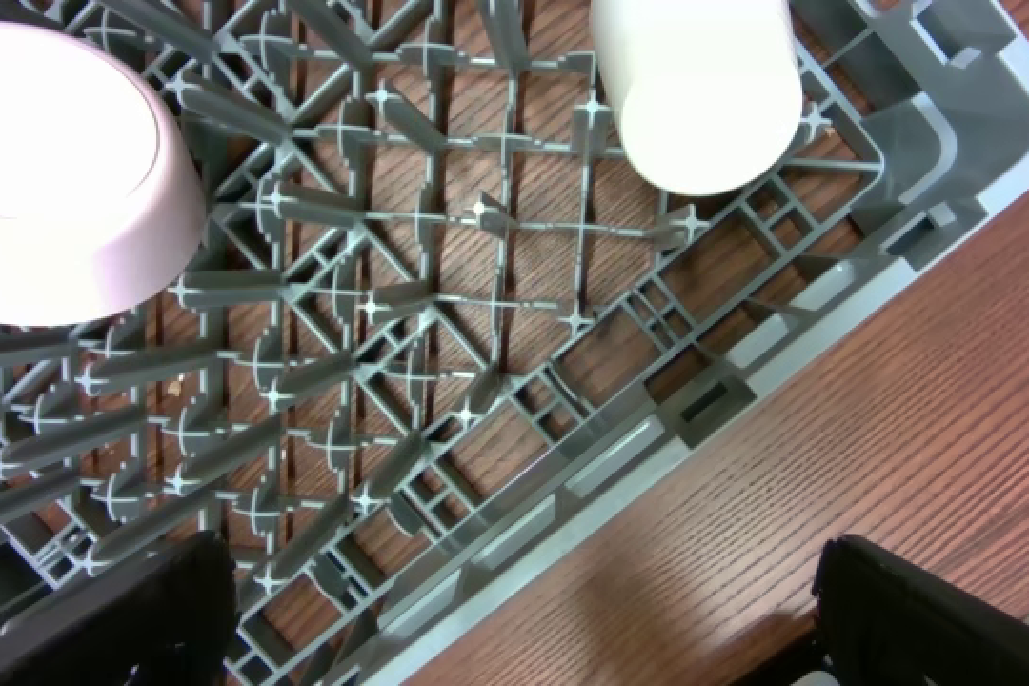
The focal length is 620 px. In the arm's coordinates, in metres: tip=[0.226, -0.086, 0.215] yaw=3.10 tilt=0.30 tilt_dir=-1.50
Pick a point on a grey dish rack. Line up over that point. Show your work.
Grey dish rack: at (948, 124)
Where the gripper would land: (543, 358)
Gap right in the image ≈ 0.154 m
Gap up in the image ≈ 0.099 m
Image right, in the arm's axes = (cos(yaw), sin(yaw)) = (cos(3.10), sin(3.10)) = (-0.999, 0.042)
Image up, in the arm's axes = (-sin(yaw), cos(yaw)) = (-0.042, -0.999)
Move = gap right * image right + gap up * image up = 0.154 * (-0.999, 0.042) + 0.099 * (-0.042, -0.999) = (-0.158, -0.092) m
Target = tip + move = (0.226, -0.086) + (-0.158, -0.092) = (0.068, -0.178) m
Length of the move = sqrt((-0.158)^2 + (-0.092)^2) = 0.183 m
Lined up before the move (within 0.02 m)? 0.183 >= 0.02, so no
